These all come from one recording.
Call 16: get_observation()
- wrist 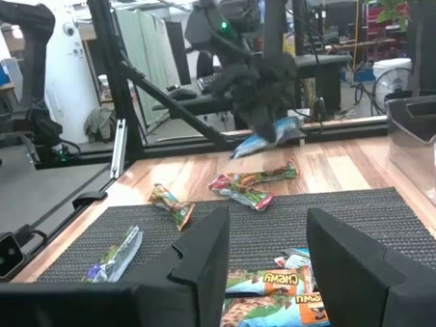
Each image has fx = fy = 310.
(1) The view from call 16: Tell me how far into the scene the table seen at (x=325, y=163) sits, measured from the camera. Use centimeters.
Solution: 61.6 centimeters
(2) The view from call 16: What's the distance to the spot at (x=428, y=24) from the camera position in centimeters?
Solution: 60.1 centimeters
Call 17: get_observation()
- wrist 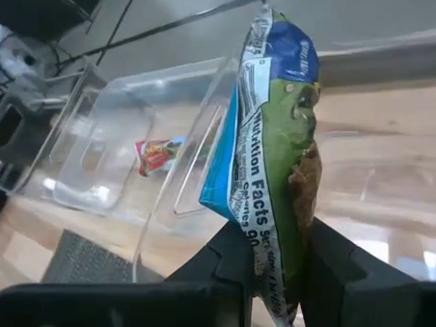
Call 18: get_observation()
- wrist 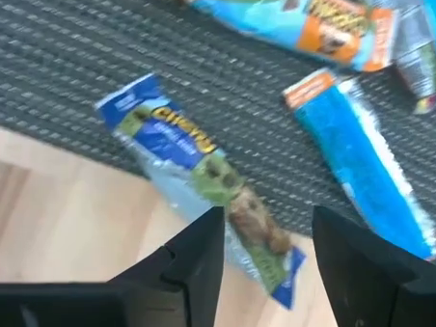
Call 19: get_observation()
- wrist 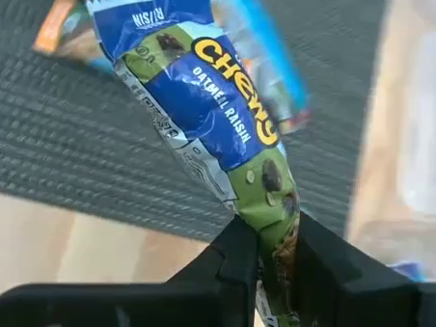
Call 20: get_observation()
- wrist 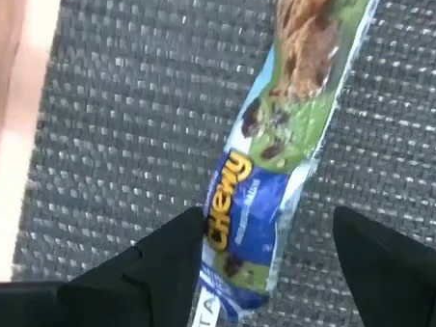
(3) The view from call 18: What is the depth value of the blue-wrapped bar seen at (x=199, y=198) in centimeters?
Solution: 15.1 centimeters
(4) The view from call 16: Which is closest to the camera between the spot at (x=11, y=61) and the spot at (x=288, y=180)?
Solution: the spot at (x=288, y=180)
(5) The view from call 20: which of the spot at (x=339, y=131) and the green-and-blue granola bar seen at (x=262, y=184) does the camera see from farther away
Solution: the spot at (x=339, y=131)
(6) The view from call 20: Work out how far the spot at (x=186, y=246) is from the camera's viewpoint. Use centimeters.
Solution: 8.4 centimeters
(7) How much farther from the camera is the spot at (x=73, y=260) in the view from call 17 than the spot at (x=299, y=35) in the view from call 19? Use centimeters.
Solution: 13.7 centimeters
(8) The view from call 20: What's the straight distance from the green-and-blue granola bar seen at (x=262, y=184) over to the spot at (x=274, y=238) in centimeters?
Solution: 1.8 centimeters
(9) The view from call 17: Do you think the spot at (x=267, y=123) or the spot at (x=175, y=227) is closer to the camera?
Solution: the spot at (x=267, y=123)
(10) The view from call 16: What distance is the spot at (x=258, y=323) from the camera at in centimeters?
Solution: 26.7 centimeters
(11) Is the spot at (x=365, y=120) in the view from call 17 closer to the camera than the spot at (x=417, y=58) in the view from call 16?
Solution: yes
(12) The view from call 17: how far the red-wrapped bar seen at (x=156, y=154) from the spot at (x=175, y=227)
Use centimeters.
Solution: 8.2 centimeters
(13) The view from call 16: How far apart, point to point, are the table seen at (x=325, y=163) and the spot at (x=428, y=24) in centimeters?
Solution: 34.9 centimeters
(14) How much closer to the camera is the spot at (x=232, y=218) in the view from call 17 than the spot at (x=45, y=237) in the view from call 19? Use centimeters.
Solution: 10.8 centimeters
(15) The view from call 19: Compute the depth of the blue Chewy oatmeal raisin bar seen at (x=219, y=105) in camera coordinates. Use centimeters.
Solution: 8.0 centimeters
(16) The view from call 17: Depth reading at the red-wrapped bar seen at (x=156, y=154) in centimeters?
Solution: 34.3 centimeters
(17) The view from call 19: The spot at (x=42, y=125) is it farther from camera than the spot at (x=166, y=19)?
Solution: yes
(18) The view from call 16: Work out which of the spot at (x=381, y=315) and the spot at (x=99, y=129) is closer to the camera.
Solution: the spot at (x=381, y=315)
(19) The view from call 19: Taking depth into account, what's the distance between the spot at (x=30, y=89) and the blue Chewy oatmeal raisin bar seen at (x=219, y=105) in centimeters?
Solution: 17.1 centimeters
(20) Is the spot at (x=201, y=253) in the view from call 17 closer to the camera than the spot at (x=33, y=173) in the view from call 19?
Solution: yes
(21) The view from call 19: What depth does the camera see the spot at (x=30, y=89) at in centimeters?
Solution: 20.2 centimeters
